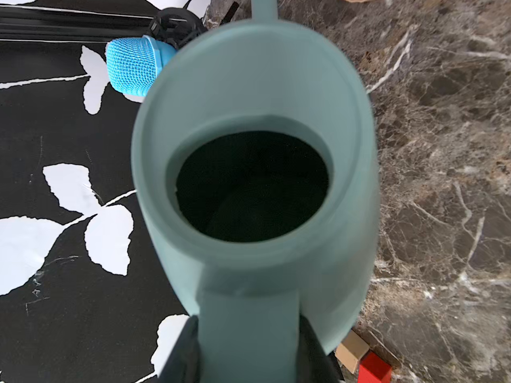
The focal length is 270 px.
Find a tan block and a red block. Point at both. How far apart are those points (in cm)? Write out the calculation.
Tan block: at (352, 348), depth ≈ 35.7 cm
Red block: at (374, 378), depth ≈ 33.3 cm
Gap in the image plane ≈ 2.7 cm
Depth gap = 35.7 - 33.3 = 2.4 cm
Distance = √(gap in the image plane² + depth gap²) = √(2.7² + 2.4²) = 3.6 cm
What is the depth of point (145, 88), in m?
0.229
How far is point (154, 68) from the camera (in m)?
0.223
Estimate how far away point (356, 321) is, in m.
0.369
